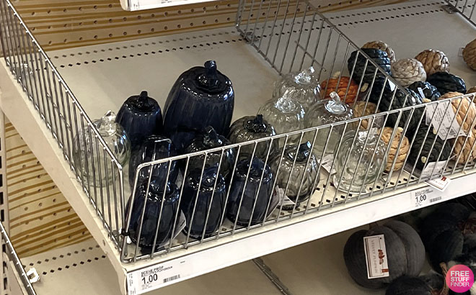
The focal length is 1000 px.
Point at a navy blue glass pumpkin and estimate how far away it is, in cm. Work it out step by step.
Pixel: (198, 104)
Opposite edges: (172, 140), (221, 73)
Size in the image = √((221 - 172)² + (140 - 73)²) = 83 px
Real size ≈ 14.2 cm
Depth = focal length × real size / size in the image = 1000 × 14.2 / 83 = 171.1 cm
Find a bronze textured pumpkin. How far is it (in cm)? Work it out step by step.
Pixel: (395, 148)
Opposite edges: (392, 128), (397, 170)
Size in the image = √((397 - 392)² + (170 - 128)²) = 42 px
Real size ≈ 7.8 cm
Depth = focal length × real size / size in the image = 1000 × 7.8 / 42 = 185.7 cm
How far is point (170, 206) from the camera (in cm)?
157.7
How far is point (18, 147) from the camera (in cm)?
209.3
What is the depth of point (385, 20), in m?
2.365
